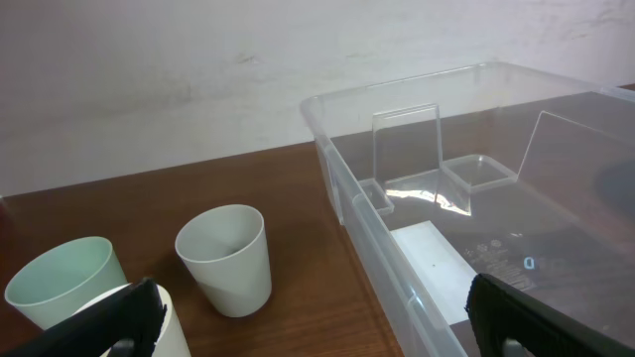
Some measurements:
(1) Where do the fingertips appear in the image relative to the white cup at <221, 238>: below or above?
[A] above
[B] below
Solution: B
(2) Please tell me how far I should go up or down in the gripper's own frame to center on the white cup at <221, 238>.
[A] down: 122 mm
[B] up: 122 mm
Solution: A
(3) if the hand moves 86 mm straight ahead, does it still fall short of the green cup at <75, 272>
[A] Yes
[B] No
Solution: A
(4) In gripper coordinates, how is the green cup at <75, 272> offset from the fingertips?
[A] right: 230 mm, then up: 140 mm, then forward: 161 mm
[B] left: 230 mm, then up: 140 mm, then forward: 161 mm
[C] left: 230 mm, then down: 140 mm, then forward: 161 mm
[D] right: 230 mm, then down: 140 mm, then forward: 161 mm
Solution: C
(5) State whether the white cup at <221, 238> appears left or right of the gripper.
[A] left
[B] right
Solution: A
